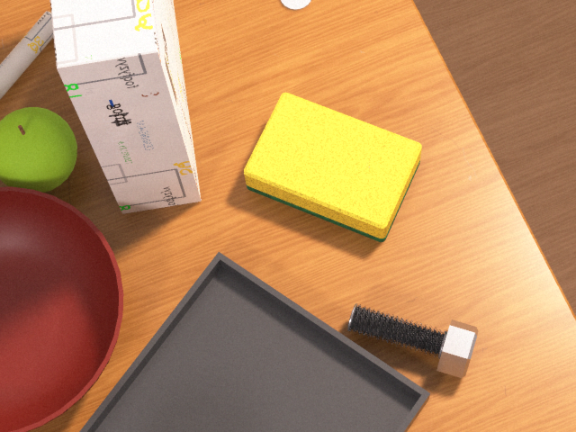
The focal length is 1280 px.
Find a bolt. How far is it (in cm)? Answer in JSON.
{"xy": [443, 344], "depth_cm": 82.0}
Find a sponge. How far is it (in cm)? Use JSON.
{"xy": [333, 166], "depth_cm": 86.5}
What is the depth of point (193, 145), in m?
0.90
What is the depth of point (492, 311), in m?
0.85
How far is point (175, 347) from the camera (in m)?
0.85
